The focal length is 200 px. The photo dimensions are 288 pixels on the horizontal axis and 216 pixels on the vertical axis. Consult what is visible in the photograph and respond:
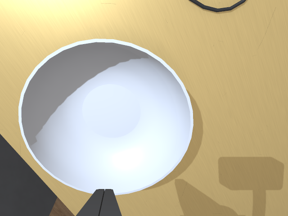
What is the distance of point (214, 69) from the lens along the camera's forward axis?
9.81 inches

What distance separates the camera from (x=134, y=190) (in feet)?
0.814

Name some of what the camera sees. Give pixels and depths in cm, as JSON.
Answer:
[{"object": "bowl", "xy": [105, 116], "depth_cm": 26.1}]

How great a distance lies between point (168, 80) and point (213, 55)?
0.237 feet

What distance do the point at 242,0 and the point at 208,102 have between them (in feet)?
0.401

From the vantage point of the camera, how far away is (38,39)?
224mm

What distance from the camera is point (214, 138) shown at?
287mm

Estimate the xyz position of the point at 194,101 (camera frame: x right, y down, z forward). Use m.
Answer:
(0.067, -0.008, 0.264)

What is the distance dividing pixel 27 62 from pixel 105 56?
10.2cm

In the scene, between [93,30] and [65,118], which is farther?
[65,118]

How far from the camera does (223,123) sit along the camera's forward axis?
10.97 inches

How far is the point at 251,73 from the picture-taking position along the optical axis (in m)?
0.253

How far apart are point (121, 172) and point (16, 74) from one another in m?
0.184

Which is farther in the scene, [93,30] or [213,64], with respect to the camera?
[213,64]

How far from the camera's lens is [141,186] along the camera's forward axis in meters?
0.249

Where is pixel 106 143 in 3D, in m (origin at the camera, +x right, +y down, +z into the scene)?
(-0.052, 0.050, 0.275)

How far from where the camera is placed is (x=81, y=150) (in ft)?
0.870
